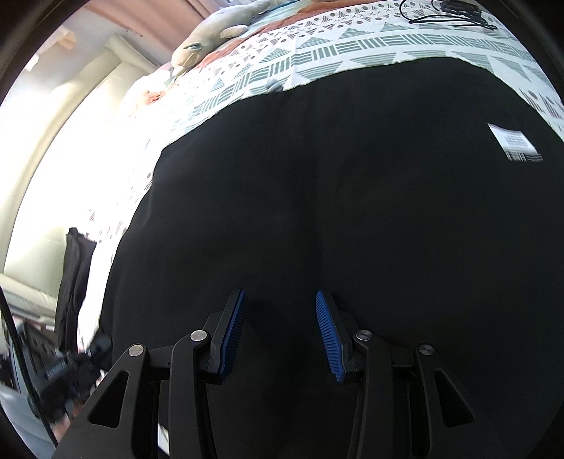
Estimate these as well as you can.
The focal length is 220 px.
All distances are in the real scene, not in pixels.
What's the distance between pixel <279, 392> and pixel <275, 204>? No need to be exact. Write numbers in words.
eleven centimetres
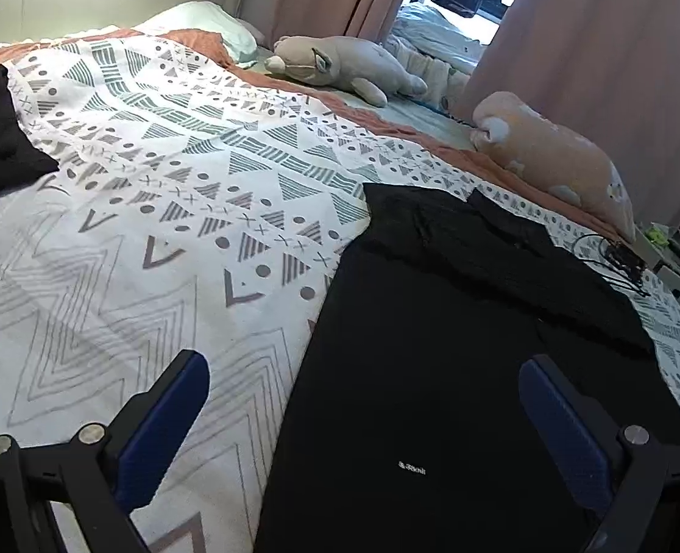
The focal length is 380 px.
What's the distance between pixel <436, 475> and pixel <473, 2>? No need to be exact. Write numbers in words.
two hundred two centimetres
